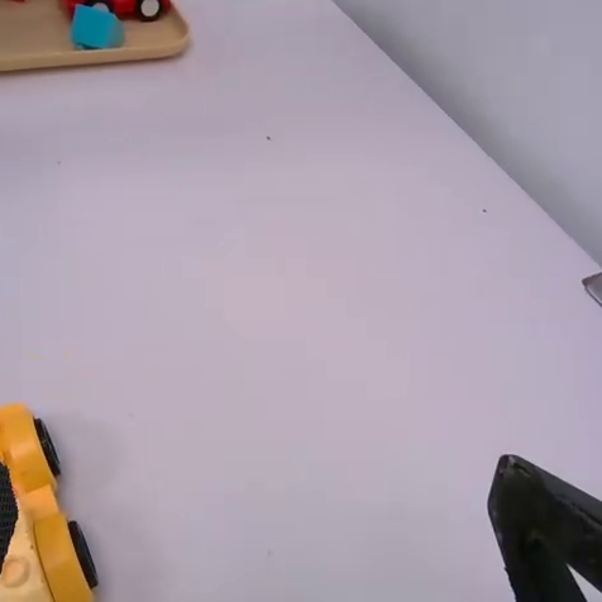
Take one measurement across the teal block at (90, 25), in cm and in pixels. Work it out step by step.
Actual size ≈ 4.2 cm
Edges: (72, 27), (123, 24)
Size in the image = sqrt((123 - 72)^2 + (27 - 24)^2) = 51 px
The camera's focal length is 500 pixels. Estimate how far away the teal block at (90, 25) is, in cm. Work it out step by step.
Distance = focal length * actual size / size in the image = 500 * 4.2 / 51 = 41.2 cm
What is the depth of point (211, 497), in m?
0.227
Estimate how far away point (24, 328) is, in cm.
26.3
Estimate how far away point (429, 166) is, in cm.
39.9
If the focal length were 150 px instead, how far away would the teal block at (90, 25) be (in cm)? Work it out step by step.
Distance = focal length * actual size / size in the image = 150 * 4.2 / 51 = 12.4 cm
